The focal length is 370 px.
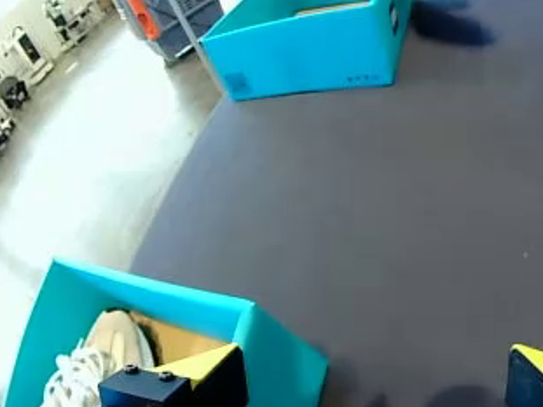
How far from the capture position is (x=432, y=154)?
0.415 metres

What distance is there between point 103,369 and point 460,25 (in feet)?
2.517

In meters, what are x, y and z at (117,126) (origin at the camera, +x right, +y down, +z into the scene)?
(-1.387, -0.652, 3.016)

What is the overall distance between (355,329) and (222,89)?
7.906 feet

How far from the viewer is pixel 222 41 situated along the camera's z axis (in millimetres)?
567

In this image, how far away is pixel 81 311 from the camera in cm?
39.9

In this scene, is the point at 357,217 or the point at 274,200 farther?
the point at 274,200

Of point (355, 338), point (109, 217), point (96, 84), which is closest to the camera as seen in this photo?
point (355, 338)

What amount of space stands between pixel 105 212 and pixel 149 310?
2131mm

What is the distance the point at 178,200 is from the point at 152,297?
0.281m

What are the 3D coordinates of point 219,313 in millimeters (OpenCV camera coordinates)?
(-41, 78, 261)

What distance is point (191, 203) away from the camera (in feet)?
1.804

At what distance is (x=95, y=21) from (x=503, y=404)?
866.4 centimetres

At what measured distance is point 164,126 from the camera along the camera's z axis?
8.473 ft

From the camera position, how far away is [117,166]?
8.392 ft

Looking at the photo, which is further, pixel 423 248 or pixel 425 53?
pixel 425 53

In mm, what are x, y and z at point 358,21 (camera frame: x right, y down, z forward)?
(107, -252, 458)

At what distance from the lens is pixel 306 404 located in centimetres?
28.2

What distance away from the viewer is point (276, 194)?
48.2 centimetres

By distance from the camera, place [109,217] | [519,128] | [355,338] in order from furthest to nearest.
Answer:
1. [109,217]
2. [519,128]
3. [355,338]

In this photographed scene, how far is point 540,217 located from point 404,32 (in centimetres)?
44.7

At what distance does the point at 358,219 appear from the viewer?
15.90 inches

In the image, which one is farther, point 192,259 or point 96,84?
point 96,84
